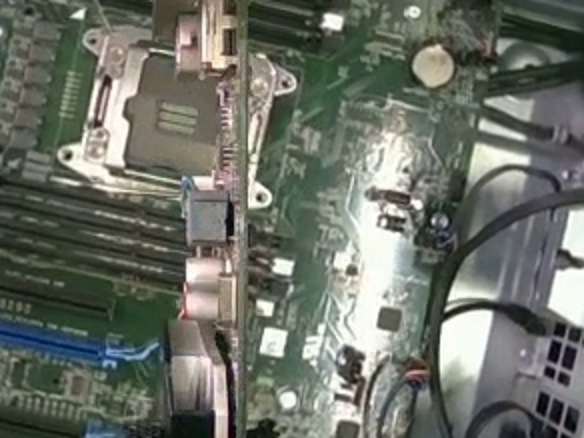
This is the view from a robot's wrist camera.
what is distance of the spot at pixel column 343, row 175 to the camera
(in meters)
approximately 0.385 m
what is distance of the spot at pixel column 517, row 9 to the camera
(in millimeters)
approximately 408 mm
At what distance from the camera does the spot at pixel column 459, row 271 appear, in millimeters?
approximately 405 mm
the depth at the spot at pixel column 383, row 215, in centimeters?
approximately 38.8 cm
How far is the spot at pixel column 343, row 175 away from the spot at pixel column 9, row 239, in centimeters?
approximately 16.1 cm
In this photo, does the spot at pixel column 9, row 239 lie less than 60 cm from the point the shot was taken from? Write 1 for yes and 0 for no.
1
